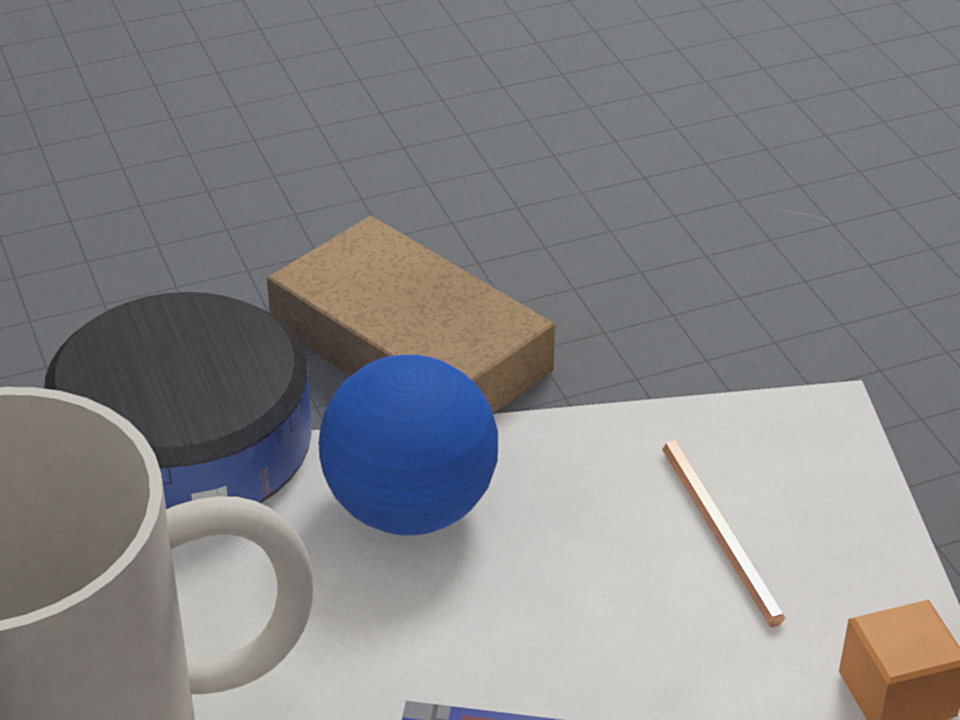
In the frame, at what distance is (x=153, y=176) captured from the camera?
2.570 feet

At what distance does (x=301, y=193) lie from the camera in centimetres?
77.5

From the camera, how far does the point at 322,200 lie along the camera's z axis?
2.531 ft

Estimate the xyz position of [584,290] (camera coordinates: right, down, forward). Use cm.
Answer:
(3.8, -2.6, 72.9)

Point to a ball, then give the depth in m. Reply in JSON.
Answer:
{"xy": [408, 444], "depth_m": 0.594}

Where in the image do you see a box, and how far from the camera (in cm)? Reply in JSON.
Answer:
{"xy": [409, 311], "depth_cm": 68.2}

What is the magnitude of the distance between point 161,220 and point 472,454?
0.705ft

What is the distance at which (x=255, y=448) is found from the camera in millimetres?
621

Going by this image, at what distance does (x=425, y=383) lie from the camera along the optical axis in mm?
603

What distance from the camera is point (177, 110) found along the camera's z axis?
2.688 feet

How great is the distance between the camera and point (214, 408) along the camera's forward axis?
62.6cm

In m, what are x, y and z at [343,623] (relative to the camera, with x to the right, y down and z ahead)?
(-0.042, 0.080, 0.604)

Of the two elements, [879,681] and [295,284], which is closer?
[879,681]

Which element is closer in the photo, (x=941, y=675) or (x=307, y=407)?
(x=941, y=675)

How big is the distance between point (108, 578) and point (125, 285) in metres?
0.270

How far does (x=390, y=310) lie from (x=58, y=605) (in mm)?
237

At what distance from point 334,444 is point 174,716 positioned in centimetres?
10.9

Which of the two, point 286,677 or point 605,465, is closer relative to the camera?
point 286,677

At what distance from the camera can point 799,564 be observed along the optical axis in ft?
2.045
